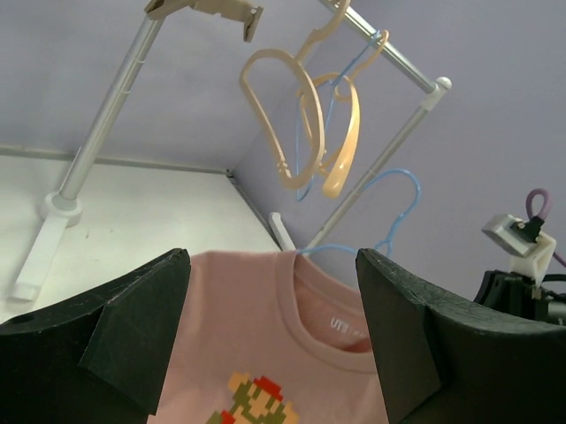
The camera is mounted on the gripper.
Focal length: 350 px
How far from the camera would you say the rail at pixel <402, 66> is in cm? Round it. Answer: Roughly 57 cm
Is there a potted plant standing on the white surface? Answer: No, there isn't.
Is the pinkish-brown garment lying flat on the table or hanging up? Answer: The garment is hanging up.
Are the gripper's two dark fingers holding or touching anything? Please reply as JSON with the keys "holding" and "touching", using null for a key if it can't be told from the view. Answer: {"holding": null, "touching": "pinkish-brown garment"}
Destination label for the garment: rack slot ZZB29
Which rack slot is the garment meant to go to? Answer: ZZB29
